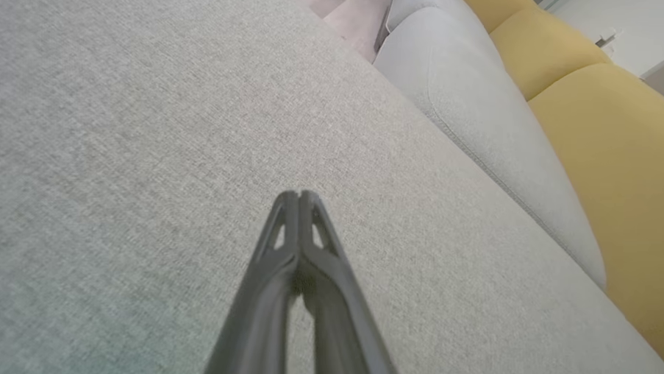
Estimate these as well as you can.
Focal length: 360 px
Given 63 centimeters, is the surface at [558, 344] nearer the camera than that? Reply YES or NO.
YES

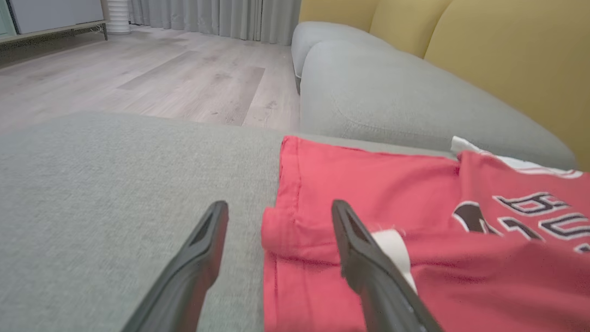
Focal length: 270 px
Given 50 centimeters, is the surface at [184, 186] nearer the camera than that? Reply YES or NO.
YES

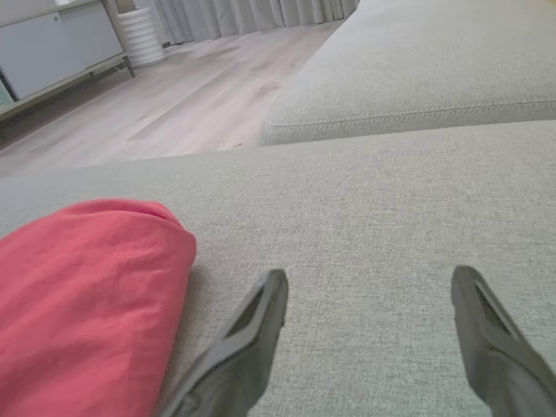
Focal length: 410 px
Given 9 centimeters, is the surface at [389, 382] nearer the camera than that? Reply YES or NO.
NO

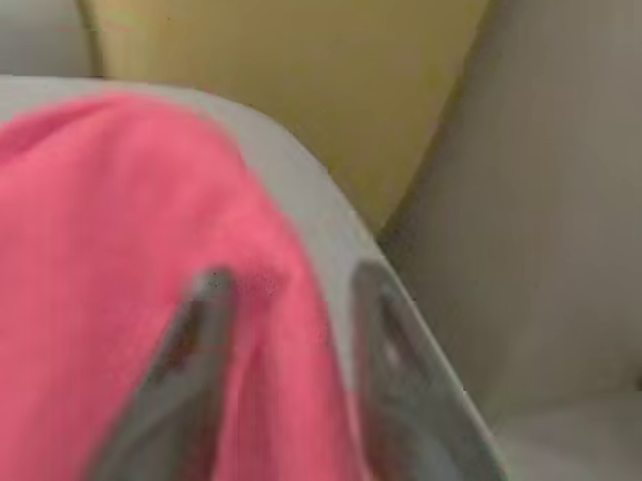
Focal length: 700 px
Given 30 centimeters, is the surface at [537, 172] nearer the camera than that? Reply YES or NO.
NO

